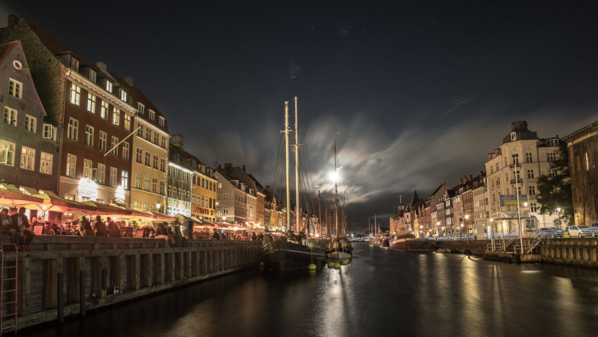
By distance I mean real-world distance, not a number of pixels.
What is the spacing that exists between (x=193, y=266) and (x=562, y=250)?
40.8 metres

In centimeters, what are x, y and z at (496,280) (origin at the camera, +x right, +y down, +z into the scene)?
(1629, 922, 3497)

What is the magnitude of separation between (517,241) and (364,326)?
161 ft

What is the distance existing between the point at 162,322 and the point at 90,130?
2621 cm

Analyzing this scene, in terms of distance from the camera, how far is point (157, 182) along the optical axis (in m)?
52.0

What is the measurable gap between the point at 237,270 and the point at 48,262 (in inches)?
1119

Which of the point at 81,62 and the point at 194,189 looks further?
the point at 194,189

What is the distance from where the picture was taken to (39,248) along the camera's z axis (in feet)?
52.4

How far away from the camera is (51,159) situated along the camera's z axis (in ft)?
109

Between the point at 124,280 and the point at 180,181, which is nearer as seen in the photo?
the point at 124,280

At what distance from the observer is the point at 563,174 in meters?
65.6

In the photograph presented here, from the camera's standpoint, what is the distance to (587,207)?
53.6m

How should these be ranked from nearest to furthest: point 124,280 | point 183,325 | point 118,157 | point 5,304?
point 5,304 → point 183,325 → point 124,280 → point 118,157

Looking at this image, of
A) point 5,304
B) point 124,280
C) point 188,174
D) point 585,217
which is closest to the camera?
point 5,304

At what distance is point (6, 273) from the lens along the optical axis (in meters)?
14.3

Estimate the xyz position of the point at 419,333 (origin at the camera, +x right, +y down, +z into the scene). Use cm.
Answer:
(471, 647, 1664)

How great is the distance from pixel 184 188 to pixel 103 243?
42.1 meters

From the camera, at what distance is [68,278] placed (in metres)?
17.4

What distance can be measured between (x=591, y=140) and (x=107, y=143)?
56.7 metres

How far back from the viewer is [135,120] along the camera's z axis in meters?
47.0

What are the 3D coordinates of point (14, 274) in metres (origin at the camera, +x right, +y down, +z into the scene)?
(-9.81, 3.65, 14.62)

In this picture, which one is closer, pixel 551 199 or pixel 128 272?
pixel 128 272

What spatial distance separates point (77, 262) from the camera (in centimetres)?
1795
